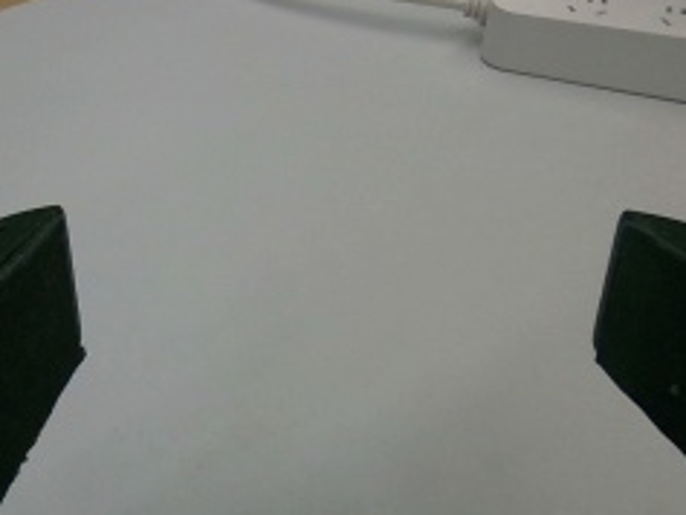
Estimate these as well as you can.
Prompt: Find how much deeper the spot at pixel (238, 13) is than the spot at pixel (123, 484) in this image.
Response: Just about 0.227 m.

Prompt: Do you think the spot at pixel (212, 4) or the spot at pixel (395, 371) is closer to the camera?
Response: Should be the spot at pixel (395, 371).

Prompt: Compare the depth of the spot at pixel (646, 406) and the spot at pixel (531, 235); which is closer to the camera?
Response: I'd say the spot at pixel (646, 406).

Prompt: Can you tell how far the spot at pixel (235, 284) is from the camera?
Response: Maybe 0.229 m.

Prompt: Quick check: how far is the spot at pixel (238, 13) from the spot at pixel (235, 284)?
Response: Around 0.239 m.

